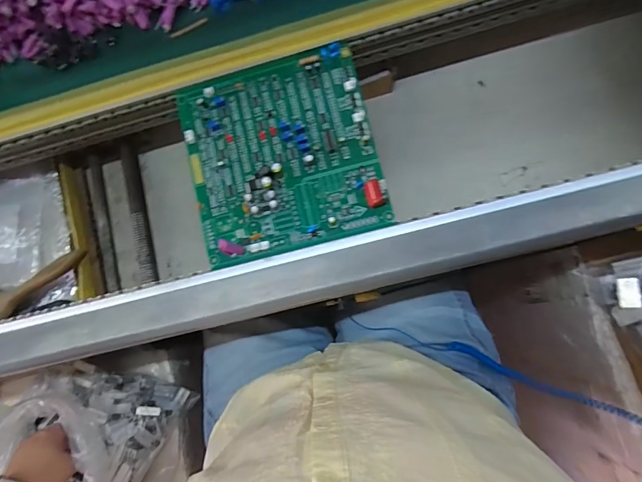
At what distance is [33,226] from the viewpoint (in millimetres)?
465

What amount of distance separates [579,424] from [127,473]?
0.662m

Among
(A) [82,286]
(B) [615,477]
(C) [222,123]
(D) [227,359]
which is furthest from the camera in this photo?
(B) [615,477]

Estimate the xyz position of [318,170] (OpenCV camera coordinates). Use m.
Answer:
(-0.003, -0.067, 0.388)

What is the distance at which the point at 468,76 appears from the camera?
1.618ft

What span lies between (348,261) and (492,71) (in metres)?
0.305

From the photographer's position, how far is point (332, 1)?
0.403m

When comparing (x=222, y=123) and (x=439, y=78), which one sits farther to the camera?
(x=439, y=78)

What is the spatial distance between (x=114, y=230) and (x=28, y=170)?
128 millimetres

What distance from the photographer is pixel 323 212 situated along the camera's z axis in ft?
1.244

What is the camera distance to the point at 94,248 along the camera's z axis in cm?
48.0

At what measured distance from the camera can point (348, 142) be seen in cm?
38.8

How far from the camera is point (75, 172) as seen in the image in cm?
49.2

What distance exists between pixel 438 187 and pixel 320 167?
0.160 metres

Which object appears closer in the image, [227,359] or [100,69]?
[100,69]

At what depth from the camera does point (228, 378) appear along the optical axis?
19.82 inches

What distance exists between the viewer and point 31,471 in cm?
41.3

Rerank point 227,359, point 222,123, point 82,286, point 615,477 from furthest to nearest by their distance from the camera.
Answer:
1. point 615,477
2. point 227,359
3. point 82,286
4. point 222,123

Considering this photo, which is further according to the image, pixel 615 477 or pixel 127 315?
pixel 615 477

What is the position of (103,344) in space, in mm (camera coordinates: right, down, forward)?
(-206, 98, 363)

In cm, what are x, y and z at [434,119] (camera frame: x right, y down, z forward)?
(13.3, -14.4, 49.6)

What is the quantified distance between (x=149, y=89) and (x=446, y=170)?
339 mm

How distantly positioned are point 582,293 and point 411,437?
0.421 m
